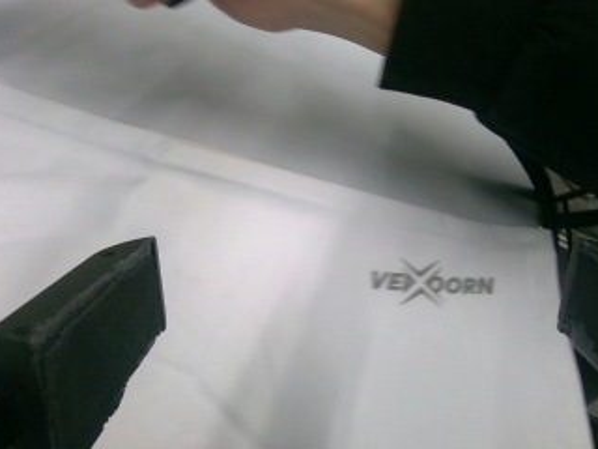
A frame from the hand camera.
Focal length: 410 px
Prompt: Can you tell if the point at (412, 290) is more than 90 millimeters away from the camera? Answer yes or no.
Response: yes

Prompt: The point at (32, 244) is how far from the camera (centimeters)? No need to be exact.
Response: 17 centimeters

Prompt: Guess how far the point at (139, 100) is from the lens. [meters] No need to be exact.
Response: 0.23 meters

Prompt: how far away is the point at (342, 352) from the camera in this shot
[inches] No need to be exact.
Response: 7 inches

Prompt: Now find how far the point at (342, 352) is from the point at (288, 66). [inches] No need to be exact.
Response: 8 inches

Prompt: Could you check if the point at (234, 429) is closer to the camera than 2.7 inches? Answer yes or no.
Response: no

